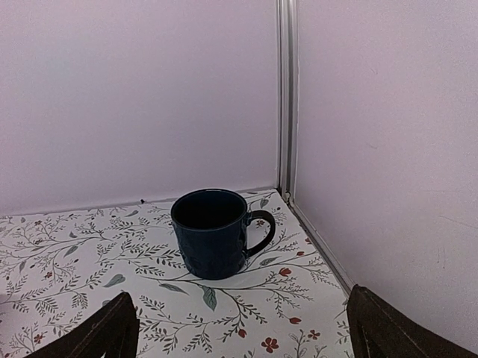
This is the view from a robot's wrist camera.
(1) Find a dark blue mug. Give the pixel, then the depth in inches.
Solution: (x=216, y=233), 10 inches
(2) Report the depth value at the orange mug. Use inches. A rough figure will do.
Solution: No orange mug in view.
